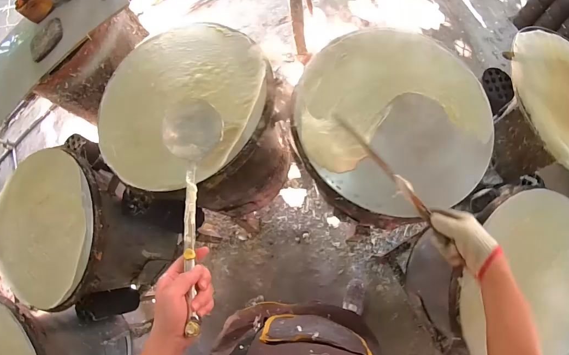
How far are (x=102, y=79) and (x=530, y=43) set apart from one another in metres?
1.096

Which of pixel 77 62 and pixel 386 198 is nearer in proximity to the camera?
pixel 386 198

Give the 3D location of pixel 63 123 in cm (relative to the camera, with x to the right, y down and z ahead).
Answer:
(-129.6, -35.8, 166.0)

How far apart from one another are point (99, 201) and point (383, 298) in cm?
114.3

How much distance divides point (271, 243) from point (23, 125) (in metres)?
1.899

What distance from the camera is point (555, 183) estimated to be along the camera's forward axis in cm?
145.3

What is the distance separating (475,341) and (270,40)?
156.8 centimetres

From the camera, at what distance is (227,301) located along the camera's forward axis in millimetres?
1318

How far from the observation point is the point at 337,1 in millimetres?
1714

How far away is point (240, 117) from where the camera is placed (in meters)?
0.637

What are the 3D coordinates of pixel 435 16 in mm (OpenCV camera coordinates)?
(851, -949, 1626)

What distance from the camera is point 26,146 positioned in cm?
173.1

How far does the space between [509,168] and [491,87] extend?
1.025 feet

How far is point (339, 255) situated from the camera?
1.349 meters

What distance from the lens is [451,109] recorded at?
58.8 centimetres

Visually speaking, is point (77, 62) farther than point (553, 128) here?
Yes

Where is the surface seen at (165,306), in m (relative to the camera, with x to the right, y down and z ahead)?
(-0.143, 0.151, 0.360)

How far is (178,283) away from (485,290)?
433mm

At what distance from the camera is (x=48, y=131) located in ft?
5.646

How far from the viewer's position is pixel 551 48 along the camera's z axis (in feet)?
1.936
